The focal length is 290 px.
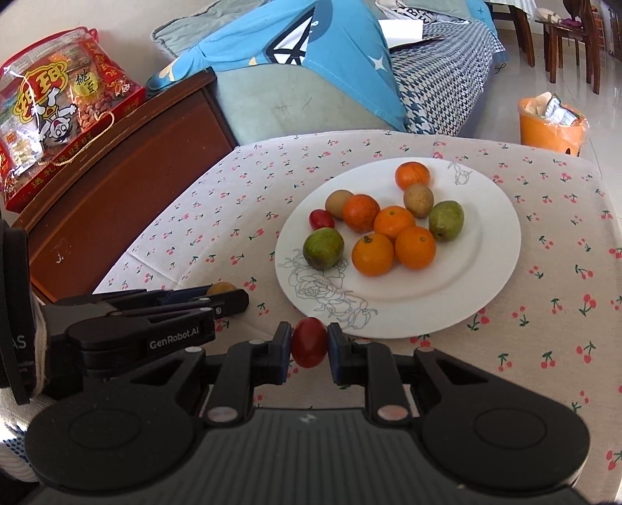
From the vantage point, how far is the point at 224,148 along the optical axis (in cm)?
50.6

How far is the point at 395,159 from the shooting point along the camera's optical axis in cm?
28.3

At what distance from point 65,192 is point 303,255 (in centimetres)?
36.6

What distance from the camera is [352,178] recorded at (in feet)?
0.950

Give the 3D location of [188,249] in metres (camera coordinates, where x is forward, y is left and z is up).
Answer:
(0.325, 0.141, 0.014)

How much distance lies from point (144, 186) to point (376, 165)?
355mm

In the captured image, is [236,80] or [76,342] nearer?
[76,342]

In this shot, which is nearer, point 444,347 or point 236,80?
point 444,347

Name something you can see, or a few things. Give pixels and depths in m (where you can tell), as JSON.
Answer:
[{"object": "small red tomato", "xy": [308, 346], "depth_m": 0.124}, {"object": "white plate", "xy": [494, 272], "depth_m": 0.161}, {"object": "orange bin", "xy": [549, 127]}, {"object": "dark wooden cabinet", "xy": [128, 166], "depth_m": 0.373}]

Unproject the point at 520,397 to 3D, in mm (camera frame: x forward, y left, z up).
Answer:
(51, -53, -34)

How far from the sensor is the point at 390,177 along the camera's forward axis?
10.76 inches

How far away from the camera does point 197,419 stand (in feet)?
0.173

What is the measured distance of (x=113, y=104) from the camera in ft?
1.451

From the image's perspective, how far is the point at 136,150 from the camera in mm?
374

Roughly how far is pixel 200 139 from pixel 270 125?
13.0 cm

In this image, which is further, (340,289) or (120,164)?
(120,164)

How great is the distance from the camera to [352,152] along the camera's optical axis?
351 mm

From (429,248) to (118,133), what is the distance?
0.431 m
